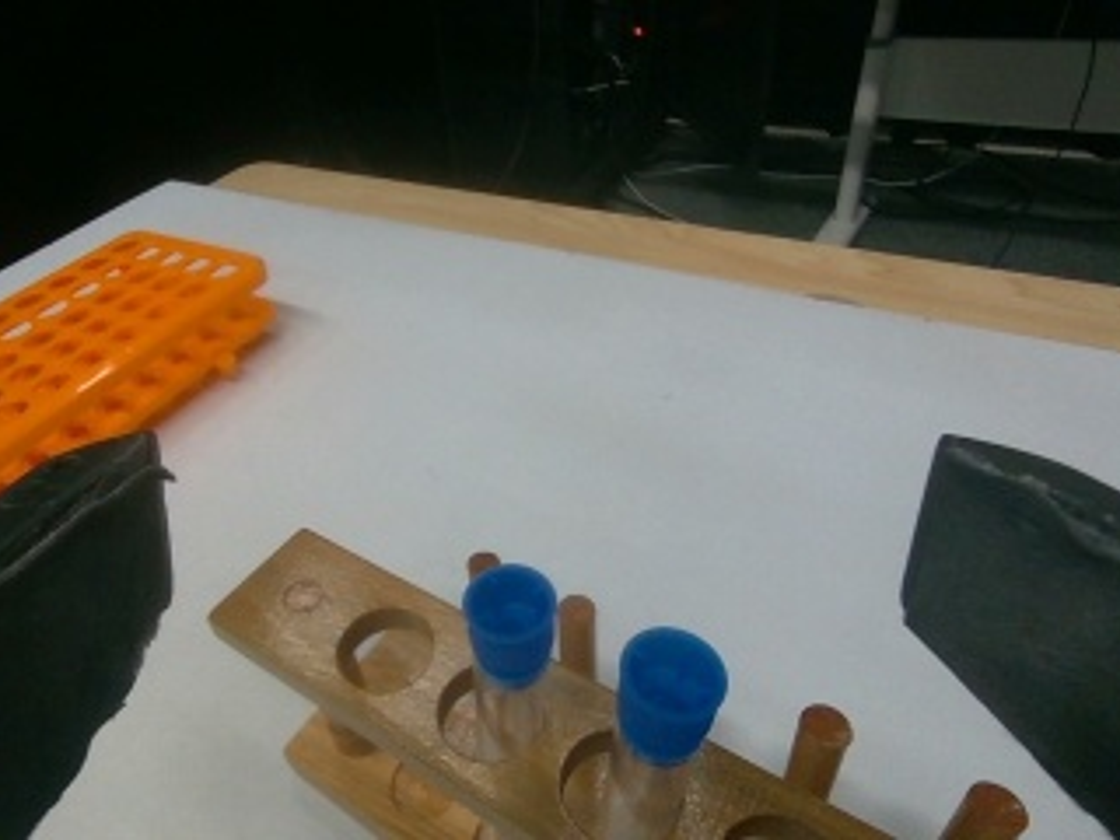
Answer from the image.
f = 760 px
In this picture, the orange rack seen at (75, 362) is positioned, with respect to the blue cap seen at (505, 596), to the left.
The vertical direction in the picture that takes the orange rack seen at (75, 362) to the blue cap seen at (505, 596) is down.
Pushing the orange rack seen at (75, 362) to the blue cap seen at (505, 596) moves it, in depth from the camera, closer
